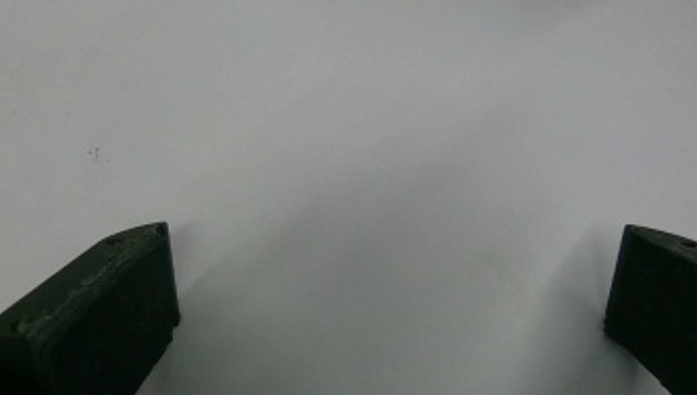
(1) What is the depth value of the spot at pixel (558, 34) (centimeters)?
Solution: 13.7 cm.
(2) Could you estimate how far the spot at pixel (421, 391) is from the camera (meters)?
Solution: 0.091 m.
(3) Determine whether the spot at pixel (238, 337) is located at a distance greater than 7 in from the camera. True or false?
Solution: False.
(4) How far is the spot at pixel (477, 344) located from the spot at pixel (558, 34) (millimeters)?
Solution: 98 mm.
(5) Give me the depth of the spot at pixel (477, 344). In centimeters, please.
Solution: 9.6 cm.
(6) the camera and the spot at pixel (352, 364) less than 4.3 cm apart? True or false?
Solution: False.
